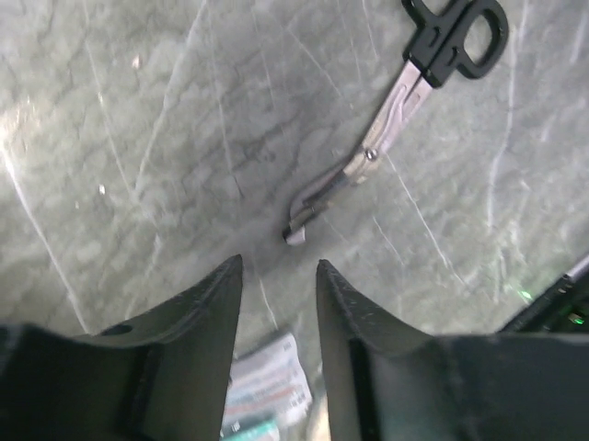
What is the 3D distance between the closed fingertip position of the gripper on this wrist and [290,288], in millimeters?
33

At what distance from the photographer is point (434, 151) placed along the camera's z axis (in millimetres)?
184

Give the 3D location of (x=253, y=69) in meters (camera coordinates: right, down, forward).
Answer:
(-0.016, -0.061, 0.141)

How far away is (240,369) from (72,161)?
0.387 feet

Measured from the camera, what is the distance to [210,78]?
0.137 metres

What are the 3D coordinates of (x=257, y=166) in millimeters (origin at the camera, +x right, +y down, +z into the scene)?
(-15, -24, 154)

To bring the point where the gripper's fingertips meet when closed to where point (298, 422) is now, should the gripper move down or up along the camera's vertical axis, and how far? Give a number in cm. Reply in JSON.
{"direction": "down", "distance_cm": 9.6}

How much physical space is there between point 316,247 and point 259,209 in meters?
0.036

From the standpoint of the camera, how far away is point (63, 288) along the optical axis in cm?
14.1

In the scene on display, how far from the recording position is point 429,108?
6.90 inches

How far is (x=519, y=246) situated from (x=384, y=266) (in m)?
0.103

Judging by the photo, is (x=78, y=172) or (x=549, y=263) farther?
(x=549, y=263)

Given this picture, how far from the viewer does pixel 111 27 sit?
4.78 inches

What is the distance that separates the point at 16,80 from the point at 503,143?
0.224 meters

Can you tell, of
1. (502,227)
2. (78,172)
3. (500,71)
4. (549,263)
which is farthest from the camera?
(549,263)

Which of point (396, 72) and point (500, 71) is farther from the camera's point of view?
point (500, 71)

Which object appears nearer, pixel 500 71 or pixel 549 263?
pixel 500 71

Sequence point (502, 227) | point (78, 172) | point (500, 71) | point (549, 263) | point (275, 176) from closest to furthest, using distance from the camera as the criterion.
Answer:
point (78, 172) < point (275, 176) < point (500, 71) < point (502, 227) < point (549, 263)

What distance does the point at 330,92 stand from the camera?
0.155 m

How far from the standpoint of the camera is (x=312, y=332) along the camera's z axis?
0.191 metres

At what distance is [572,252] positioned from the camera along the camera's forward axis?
253 millimetres

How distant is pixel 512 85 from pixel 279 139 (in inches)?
5.21

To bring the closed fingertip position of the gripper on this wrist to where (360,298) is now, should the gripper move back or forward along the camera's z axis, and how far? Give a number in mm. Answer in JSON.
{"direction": "back", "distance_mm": 49}

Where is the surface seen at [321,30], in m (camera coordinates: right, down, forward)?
(0.012, -0.079, 0.146)

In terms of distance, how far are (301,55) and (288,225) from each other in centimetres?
7.3

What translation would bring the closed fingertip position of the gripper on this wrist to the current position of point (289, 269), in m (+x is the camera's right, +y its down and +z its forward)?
(0.004, 0.005, 0.025)

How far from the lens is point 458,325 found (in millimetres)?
233
